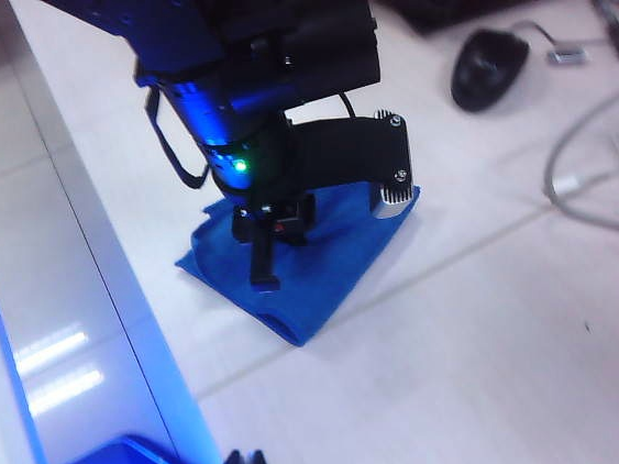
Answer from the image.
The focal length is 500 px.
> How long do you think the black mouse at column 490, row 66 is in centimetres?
Roughly 9.4 cm.
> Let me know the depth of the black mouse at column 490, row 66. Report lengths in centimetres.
47.1 cm.
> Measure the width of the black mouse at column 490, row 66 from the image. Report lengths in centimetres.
About 6.0 cm, judging by the image.
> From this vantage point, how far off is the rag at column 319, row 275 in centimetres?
Around 40.3 cm.
